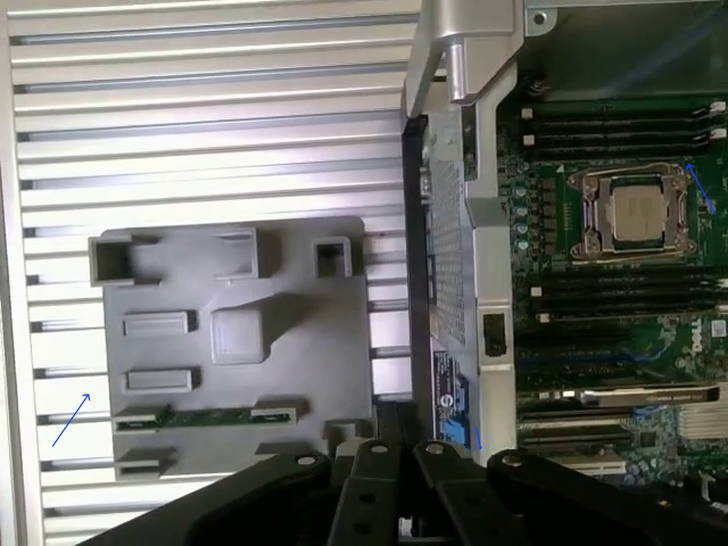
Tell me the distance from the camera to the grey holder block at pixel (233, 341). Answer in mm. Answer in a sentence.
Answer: Along the camera's viewing axis, the grey holder block at pixel (233, 341) is 231 millimeters out.
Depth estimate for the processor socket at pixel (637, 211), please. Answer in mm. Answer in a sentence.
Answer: The processor socket at pixel (637, 211) has a depth from the camera of 346 millimeters.
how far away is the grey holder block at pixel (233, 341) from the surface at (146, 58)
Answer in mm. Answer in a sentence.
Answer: The estimated distance from the grey holder block at pixel (233, 341) to the surface at (146, 58) is 287 millimeters.
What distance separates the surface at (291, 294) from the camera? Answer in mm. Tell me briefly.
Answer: The surface at (291, 294) is at a depth of 368 millimeters.
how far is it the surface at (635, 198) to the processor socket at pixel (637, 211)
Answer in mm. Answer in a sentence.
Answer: The real-world distance between the surface at (635, 198) and the processor socket at pixel (637, 211) is approximately 10 millimeters.
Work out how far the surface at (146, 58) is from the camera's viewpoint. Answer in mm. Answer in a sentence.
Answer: The surface at (146, 58) lies at roughly 375 millimeters from the camera.
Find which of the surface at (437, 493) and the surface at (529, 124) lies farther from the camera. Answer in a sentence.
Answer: Between the surface at (437, 493) and the surface at (529, 124), the more distant from the lens is the surface at (529, 124).
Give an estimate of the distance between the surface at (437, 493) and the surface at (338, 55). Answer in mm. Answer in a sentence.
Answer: A string stretched from the surface at (437, 493) to the surface at (338, 55) would measure 368 millimeters.
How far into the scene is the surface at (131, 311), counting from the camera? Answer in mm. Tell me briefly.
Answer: The surface at (131, 311) sits 367 millimeters from the camera.
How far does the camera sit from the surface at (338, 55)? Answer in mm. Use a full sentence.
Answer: The distance between the camera and the surface at (338, 55) comes out to 373 millimeters.
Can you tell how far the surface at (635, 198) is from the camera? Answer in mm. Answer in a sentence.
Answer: From the look of it, the surface at (635, 198) is 347 millimeters from the camera.
